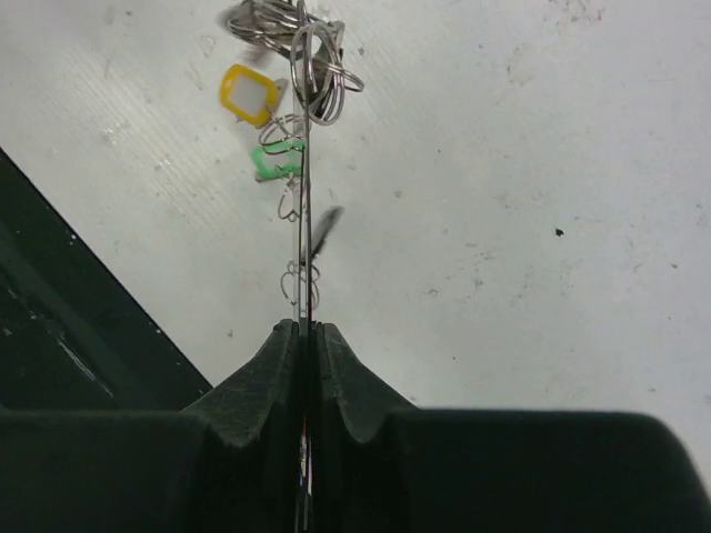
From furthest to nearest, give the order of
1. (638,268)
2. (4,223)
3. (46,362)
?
(638,268), (46,362), (4,223)

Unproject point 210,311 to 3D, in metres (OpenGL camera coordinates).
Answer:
(-0.105, -0.032, -0.340)

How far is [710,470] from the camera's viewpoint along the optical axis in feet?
1.474

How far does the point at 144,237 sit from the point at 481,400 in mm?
285

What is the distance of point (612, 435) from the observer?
3.4cm

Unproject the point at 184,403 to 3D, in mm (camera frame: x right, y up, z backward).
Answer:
(-130, -105, -358)

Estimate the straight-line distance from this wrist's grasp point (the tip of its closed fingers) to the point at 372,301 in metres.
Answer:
0.208

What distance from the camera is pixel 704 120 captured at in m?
0.348

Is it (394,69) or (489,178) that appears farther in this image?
(489,178)

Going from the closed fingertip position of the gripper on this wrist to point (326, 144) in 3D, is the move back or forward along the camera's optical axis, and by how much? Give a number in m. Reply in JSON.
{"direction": "forward", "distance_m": 0.168}

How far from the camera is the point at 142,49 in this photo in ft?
0.928

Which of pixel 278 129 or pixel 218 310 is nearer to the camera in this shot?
pixel 278 129

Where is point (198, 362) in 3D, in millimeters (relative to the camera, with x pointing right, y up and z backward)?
(-117, -71, -350)

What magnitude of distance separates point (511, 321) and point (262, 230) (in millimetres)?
199

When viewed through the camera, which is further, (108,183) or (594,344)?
(594,344)

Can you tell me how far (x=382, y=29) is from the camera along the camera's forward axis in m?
0.300

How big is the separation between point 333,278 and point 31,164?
213 mm

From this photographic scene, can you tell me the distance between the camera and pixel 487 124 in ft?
1.074

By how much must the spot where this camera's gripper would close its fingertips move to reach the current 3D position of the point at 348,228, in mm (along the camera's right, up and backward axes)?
(10, 45, -187)

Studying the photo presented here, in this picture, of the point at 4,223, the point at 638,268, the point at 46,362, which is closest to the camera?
the point at 4,223

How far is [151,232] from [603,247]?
1.062 ft

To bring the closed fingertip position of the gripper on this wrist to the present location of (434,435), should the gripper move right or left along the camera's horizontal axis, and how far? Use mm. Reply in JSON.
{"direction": "right", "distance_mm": 21}

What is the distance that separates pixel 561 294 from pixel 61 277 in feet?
1.187

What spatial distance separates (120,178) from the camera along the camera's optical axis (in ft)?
0.995

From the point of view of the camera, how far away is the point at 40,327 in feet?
1.061

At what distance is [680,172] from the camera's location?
1.174 ft

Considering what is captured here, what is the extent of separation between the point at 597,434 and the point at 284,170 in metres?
0.300
